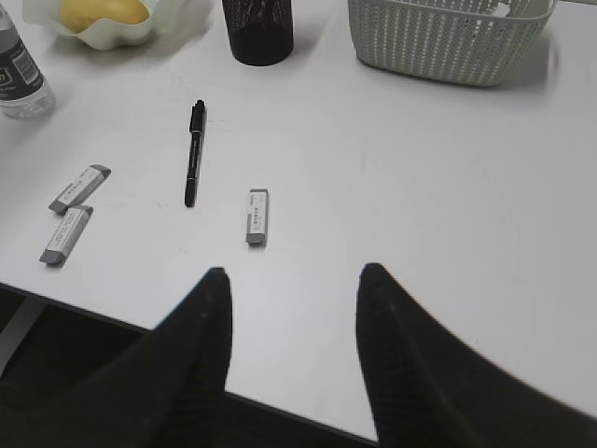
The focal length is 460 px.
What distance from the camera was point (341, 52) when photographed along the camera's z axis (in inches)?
20.73

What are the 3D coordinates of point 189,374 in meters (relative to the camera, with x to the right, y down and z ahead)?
(-0.019, 0.029, 0.079)

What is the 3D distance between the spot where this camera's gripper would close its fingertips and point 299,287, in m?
0.236

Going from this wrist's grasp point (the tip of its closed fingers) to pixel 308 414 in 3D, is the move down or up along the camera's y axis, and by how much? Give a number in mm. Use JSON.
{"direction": "down", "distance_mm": 110}

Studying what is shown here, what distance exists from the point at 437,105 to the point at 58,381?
986mm

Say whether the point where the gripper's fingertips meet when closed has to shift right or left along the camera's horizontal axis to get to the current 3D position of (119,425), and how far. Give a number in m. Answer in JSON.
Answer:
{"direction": "left", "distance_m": 0.022}

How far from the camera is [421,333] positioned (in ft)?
0.280

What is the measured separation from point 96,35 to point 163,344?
50.6cm

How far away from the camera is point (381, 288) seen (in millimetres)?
102

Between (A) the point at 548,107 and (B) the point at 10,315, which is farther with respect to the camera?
(B) the point at 10,315

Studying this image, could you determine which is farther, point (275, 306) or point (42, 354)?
point (42, 354)

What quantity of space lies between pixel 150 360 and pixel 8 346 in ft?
3.943

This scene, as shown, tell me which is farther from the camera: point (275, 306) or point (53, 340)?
point (53, 340)

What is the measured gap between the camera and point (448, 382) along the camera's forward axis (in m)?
0.070

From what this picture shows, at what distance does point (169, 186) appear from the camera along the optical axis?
16.54 inches

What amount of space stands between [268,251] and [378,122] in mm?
180

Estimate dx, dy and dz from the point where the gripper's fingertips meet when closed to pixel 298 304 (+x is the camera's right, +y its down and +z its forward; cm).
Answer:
(-0.1, 4.9, 22.5)

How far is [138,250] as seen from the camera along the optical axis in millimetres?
380

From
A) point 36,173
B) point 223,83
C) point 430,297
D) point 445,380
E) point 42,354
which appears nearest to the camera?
point 445,380

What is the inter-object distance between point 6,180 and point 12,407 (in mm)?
793

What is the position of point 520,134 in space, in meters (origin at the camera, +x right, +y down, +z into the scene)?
(0.211, -0.069, 0.441)

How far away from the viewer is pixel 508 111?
1.507 ft

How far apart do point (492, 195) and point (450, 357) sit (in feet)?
1.160

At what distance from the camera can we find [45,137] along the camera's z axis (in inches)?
18.22

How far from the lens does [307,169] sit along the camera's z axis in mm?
426

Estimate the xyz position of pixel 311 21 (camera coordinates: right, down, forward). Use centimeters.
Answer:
(1.3, -22.7, 56.4)

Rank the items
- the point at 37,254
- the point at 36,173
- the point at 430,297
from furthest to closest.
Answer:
the point at 36,173 → the point at 37,254 → the point at 430,297
